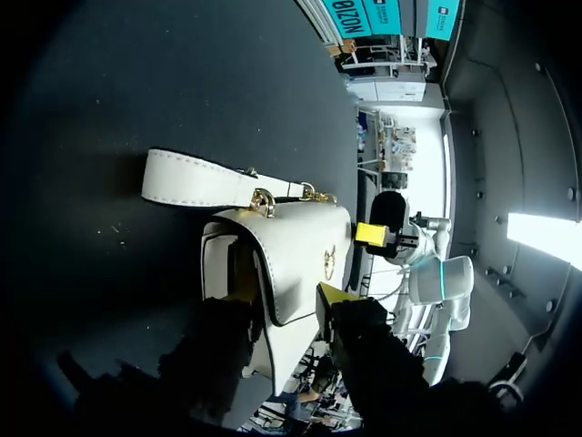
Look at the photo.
Checking: how far is the spot at pixel x=337, y=331 from my camera right now? Reply in plain English.

0.069 m, roughly.

Is the spot at pixel x=187, y=138 nearer to the camera than the spot at pixel x=311, y=72, or the other way round? Reply in plain English.

Should be the spot at pixel x=187, y=138.

Figure out whether the spot at pixel x=402, y=238 or the spot at pixel x=353, y=66 is nearer the camera. Reply in plain English.

The spot at pixel x=402, y=238.

Let me know the depth of the spot at pixel x=154, y=82. Reply in plain English.

The depth is 0.071 m.

How far is the spot at pixel x=337, y=331 located from the spot at pixel x=402, y=238? Reply in plain English.

About 0.251 m.

For this image, determine the depth of the spot at pixel x=287, y=138. Reply in plain English.

Roughly 0.218 m.

